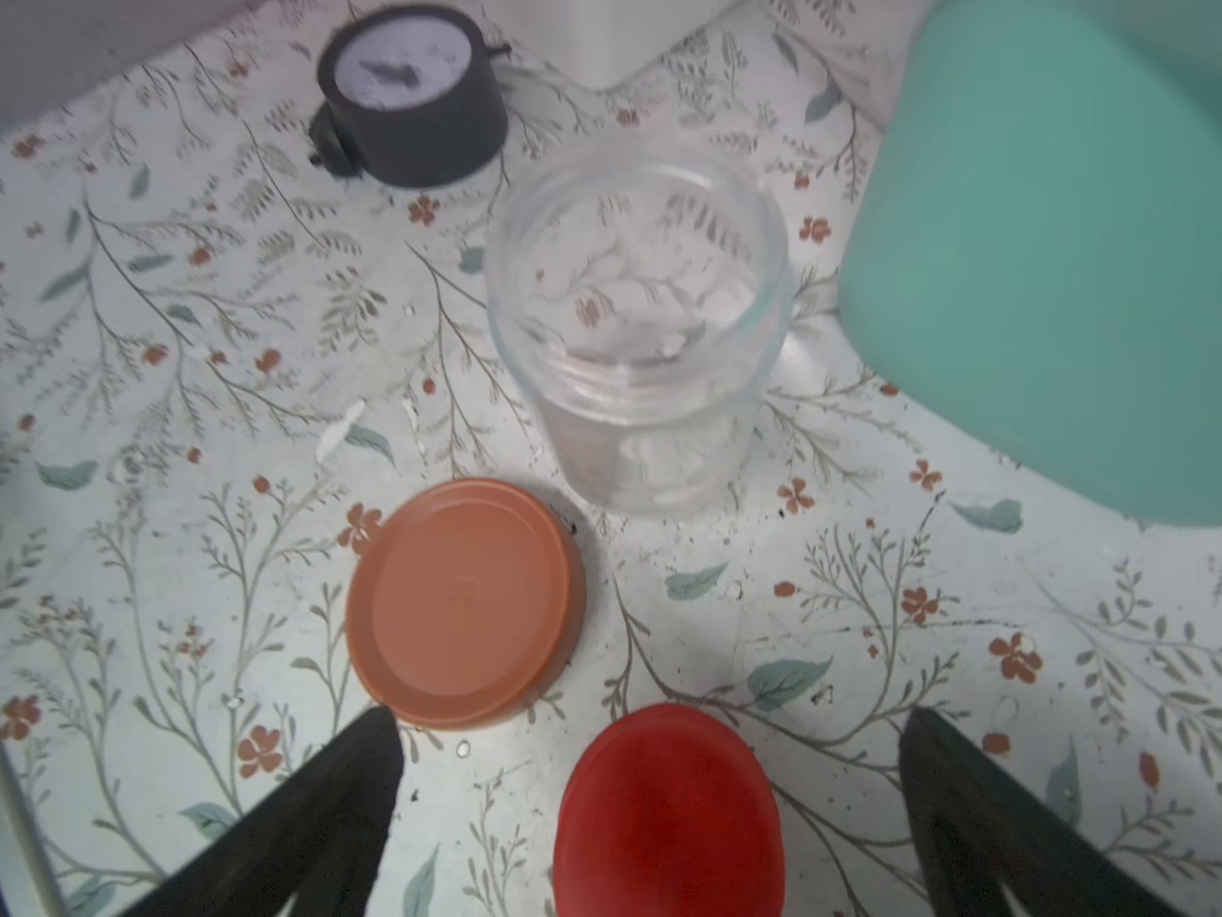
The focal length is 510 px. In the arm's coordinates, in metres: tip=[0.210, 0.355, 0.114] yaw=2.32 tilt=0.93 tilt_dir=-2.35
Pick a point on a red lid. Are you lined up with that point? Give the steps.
Red lid: pixel (670, 827)
Spot straight below the gripper: (666, 735)
Gap right in the image ~ 0.002 m
Gap up in the image ~ -0.021 m
Image right, in the arm's axes = (cos(yaw), sin(yaw)) = (cos(2.32), sin(2.32)) = (-0.681, 0.732)
Image up, in the arm's axes = (-sin(yaw), cos(yaw)) = (-0.732, -0.681)
Move = gap right * image right + gap up * image up = 0.002 * (-0.681, 0.732) + (-0.021) * (-0.732, -0.681) = (0.014, 0.016) m
Goal = tip + move = (0.210, 0.355) + (0.014, 0.016) = (0.224, 0.371) m
Length of the move = sqrt(0.014**2 + 0.016**2) = 0.021 m
Lined up (within 0.02 m)? 0.021 >= 0.02, so no
